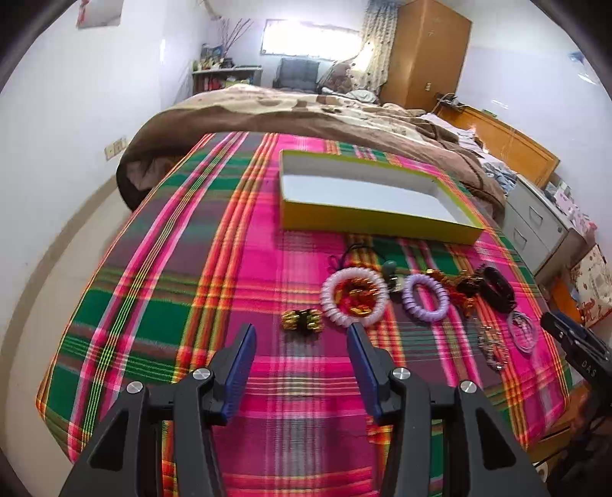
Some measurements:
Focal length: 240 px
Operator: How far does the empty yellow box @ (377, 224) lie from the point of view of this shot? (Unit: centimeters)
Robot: about 24 cm
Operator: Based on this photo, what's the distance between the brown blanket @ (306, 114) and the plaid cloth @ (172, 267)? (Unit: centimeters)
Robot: about 90 cm
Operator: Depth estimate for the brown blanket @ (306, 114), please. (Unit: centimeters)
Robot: about 81 cm
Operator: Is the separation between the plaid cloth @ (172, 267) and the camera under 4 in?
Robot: nope
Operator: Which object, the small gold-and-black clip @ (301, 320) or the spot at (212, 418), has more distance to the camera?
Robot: the small gold-and-black clip @ (301, 320)
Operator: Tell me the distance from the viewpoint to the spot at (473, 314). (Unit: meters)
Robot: about 0.19 m
